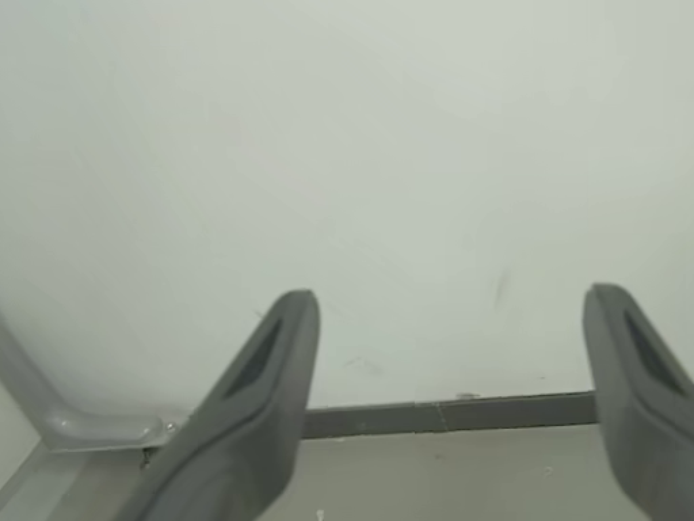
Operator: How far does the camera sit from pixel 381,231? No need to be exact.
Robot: 64 centimetres.
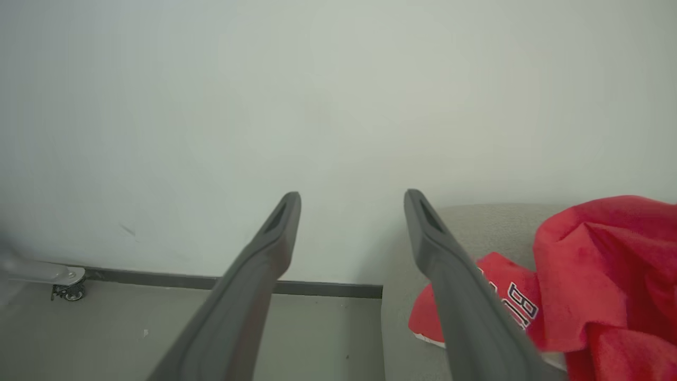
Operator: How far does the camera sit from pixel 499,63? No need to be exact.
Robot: 31 centimetres.
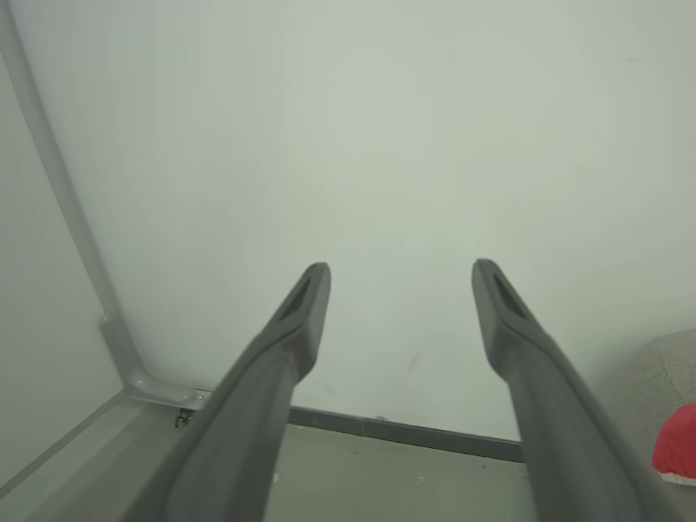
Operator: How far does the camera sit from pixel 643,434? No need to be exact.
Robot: 31 centimetres.
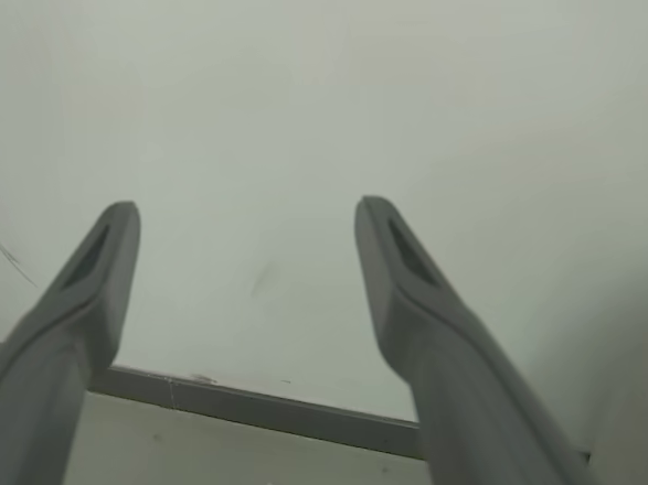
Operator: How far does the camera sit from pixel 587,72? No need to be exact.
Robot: 34 centimetres.
